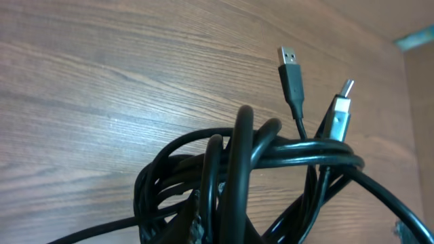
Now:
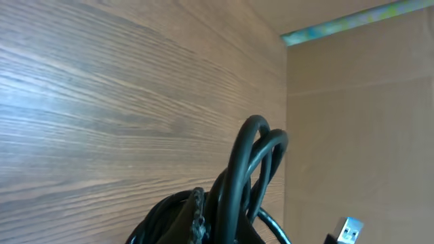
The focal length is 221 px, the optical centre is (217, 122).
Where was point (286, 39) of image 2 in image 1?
[401, 44]
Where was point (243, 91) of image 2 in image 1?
[357, 104]
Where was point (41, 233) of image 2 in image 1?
hidden
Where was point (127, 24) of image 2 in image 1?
[251, 58]
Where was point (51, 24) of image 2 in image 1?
[207, 68]
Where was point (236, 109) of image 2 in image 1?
[351, 123]
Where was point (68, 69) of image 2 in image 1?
[217, 98]
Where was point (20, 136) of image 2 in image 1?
[194, 147]
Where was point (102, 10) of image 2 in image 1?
[235, 52]
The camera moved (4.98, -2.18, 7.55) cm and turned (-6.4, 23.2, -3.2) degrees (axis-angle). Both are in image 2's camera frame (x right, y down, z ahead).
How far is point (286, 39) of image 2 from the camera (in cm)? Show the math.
Same point in image 1: (401, 44)
Lens distortion: small
Corrected for the turn = (401, 44) rotated by (6.4, -23.2, 3.2) degrees = (290, 41)
Parallax in x = 290 - 286 = 4 px, too small to triangulate
Depth by eye: about 88.0 cm
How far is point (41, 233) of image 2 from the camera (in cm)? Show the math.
Same point in image 1: hidden, so can't triangulate
Depth by eye: about 28.0 cm
